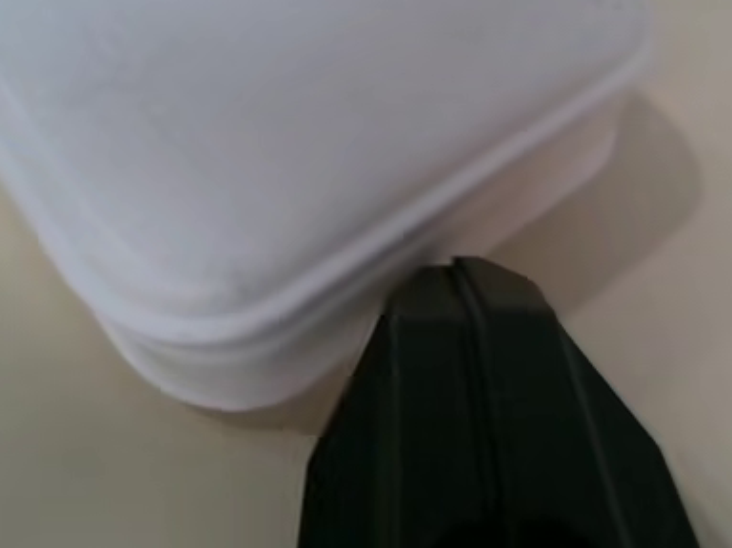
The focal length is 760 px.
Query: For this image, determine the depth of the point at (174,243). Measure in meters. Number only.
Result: 0.076
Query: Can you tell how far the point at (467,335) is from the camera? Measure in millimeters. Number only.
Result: 68
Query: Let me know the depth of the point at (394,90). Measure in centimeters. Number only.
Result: 8.6
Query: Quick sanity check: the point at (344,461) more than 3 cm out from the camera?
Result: Yes
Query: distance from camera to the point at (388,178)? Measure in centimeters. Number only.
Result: 8.1
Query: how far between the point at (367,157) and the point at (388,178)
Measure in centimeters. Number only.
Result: 0.3
